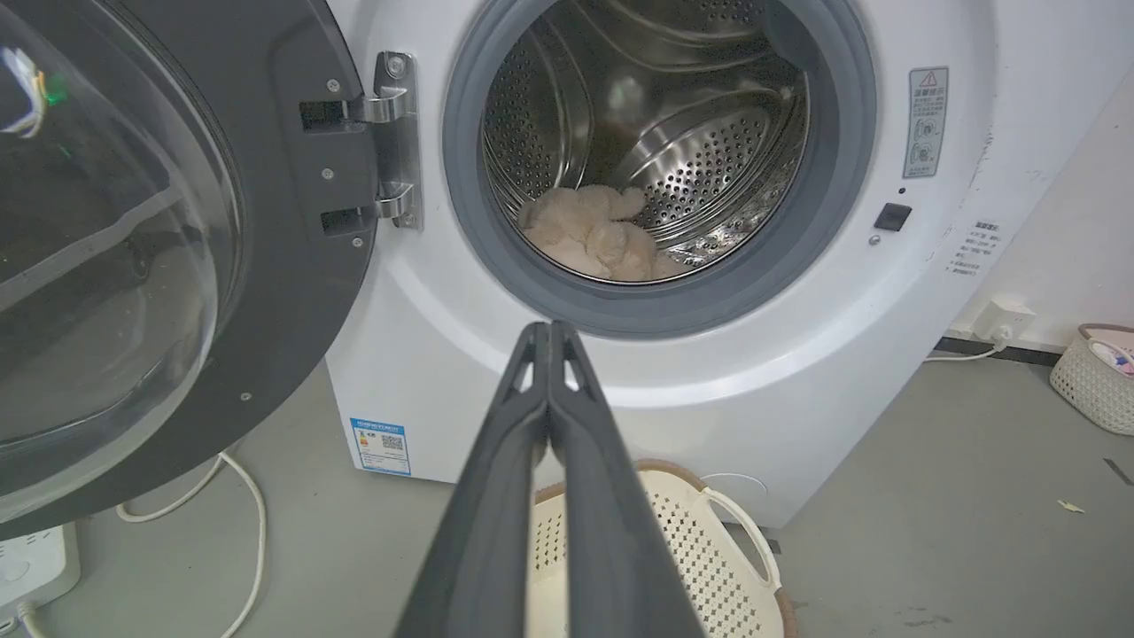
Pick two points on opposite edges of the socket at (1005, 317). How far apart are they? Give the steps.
Real span ~ 11.1 cm
Endpoints: (987, 340), (1018, 302)
Span in the image = sqrt((1018 - 987)**2 + (340 - 302)**2) = 49 px
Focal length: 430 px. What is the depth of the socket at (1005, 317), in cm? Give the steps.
Depth = focal length * real span / span in the image = 430 * 11.1 / 49 = 97.4 cm
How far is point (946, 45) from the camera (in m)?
0.280
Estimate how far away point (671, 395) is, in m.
0.475
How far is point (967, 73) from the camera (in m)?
0.285
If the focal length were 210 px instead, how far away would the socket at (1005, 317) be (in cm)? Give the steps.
Depth = focal length * real span / span in the image = 210 * 11.1 / 49 = 47.6 cm
